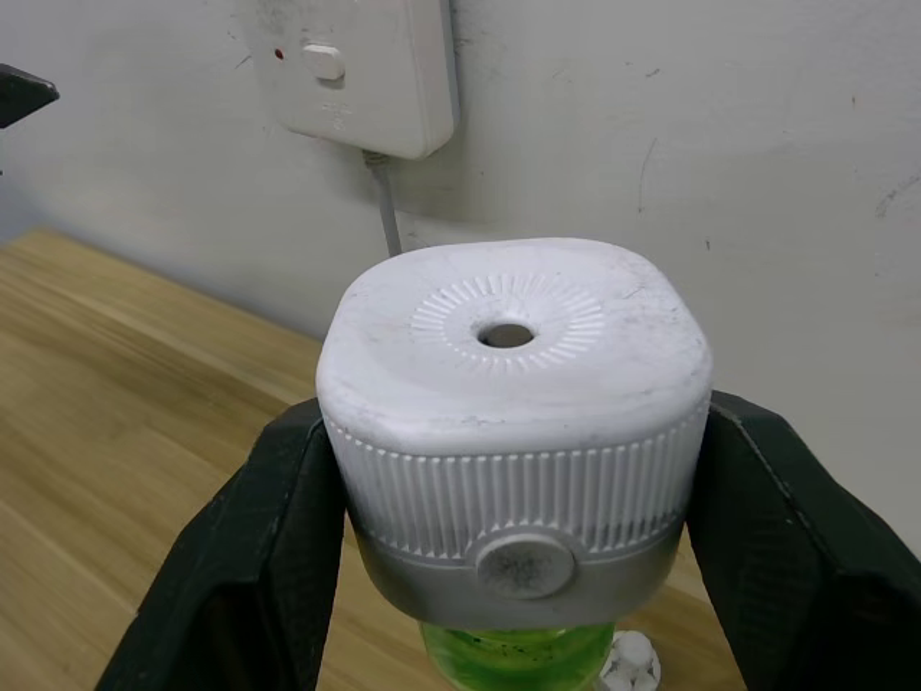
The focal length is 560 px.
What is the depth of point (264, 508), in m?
0.065
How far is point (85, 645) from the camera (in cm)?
26.0
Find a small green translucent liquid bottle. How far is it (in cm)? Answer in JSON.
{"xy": [544, 658], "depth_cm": 9.1}
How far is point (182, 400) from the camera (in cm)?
36.3
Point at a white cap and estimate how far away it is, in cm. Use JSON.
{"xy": [520, 475], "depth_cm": 6.7}
